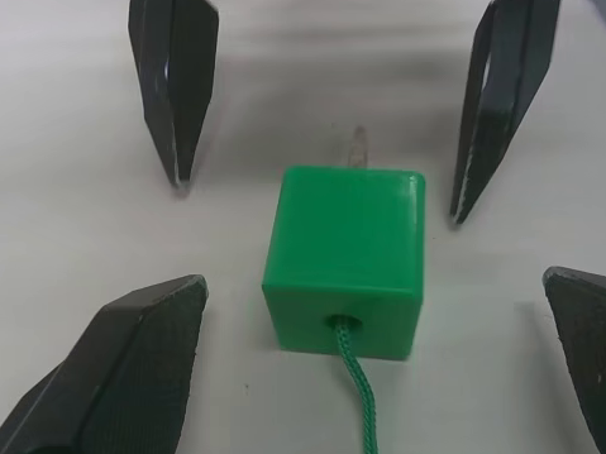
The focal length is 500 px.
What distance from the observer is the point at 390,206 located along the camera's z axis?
92 mm

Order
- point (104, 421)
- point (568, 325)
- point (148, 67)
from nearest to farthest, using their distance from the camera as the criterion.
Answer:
point (104, 421) < point (568, 325) < point (148, 67)

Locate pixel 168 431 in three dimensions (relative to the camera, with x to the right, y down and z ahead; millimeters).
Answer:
(-21, 32, 77)

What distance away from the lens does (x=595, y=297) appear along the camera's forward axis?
78 mm

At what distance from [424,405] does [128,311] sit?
5.8 cm

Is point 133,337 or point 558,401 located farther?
point 558,401

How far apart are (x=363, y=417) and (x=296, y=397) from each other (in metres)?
0.014

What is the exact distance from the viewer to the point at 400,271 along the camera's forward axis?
0.276 feet

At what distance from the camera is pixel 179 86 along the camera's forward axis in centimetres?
12.7

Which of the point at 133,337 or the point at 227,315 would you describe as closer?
the point at 133,337

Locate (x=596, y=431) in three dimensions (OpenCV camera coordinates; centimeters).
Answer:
(4.7, 3.3, 7.6)

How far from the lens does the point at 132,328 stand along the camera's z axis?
0.231 ft

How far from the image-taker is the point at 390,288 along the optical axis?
0.082m

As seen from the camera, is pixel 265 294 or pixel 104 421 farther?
pixel 265 294

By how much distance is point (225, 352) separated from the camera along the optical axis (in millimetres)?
106

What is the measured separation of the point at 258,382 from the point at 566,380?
0.063 metres

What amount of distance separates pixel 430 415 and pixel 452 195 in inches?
2.03

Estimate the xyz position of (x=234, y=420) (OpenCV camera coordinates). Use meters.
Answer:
(-0.013, 0.038, 0.097)

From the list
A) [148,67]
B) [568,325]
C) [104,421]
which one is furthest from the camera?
[148,67]

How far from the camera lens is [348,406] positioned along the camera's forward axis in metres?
0.098

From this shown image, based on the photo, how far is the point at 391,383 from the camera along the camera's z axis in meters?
0.098

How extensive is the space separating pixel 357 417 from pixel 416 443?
12 mm

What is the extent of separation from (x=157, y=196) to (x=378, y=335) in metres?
0.074
